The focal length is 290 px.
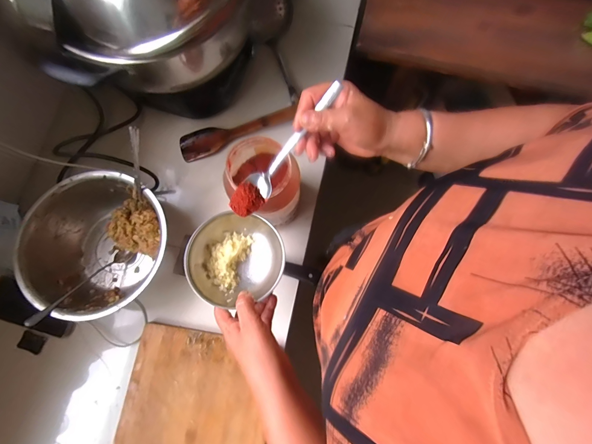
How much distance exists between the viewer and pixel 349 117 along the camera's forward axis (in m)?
0.306

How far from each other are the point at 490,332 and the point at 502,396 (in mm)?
33

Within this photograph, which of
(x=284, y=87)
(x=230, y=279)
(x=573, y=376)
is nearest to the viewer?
(x=573, y=376)

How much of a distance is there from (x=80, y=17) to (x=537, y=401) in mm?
613

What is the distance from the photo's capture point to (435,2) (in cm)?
69.1

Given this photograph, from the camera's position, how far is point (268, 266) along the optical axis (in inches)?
17.30

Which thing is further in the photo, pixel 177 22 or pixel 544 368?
pixel 177 22

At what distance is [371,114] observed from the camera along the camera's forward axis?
310 mm

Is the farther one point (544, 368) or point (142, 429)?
point (142, 429)

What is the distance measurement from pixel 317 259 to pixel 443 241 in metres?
0.923

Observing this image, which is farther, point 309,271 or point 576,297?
point 309,271

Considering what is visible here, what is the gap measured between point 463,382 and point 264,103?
0.612 meters

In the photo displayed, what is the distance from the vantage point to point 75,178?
0.508m

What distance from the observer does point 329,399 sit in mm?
237

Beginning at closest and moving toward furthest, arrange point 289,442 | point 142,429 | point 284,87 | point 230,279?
point 289,442 → point 230,279 → point 142,429 → point 284,87

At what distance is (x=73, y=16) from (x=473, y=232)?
0.557 metres

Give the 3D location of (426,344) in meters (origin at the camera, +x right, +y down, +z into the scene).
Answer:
(0.093, 0.086, 0.204)

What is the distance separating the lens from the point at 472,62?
2.221ft

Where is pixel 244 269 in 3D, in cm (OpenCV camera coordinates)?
(-8.0, 7.3, 44.4)

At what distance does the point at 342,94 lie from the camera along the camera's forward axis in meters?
0.316

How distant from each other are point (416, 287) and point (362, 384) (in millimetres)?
85

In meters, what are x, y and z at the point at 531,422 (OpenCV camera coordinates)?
(0.117, 0.099, 0.143)

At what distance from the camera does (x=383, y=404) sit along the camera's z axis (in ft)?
0.646
